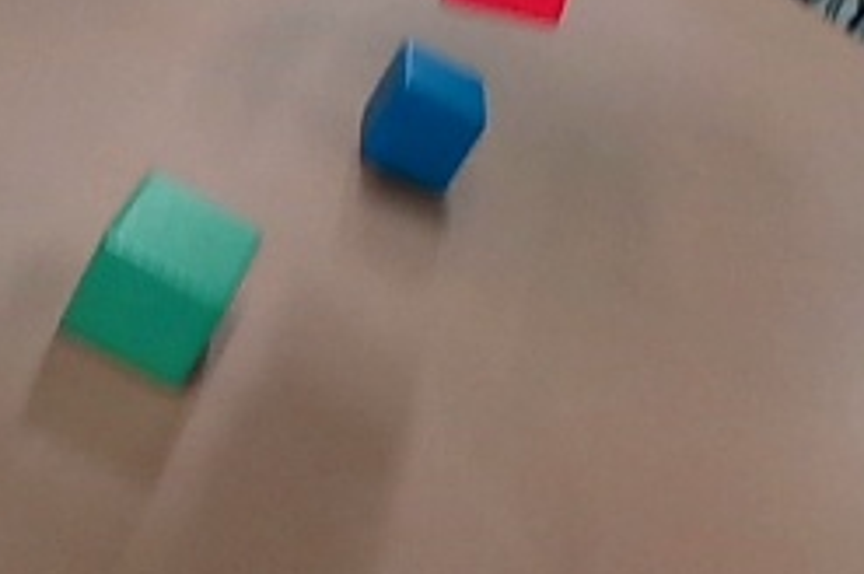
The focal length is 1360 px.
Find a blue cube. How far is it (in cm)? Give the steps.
Location: (421, 117)
Edge pixels: (388, 183), (456, 61)
Size in pixels = √((456 − 388)² + (183 − 61)²) = 140 px
Actual size ≈ 7.4 cm
Distance = focal length × actual size / size in pixels = 1360 × 7.4 / 140 = 71.9 cm
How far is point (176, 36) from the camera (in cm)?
71.2
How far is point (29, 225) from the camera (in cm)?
54.1
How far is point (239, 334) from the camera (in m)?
0.559
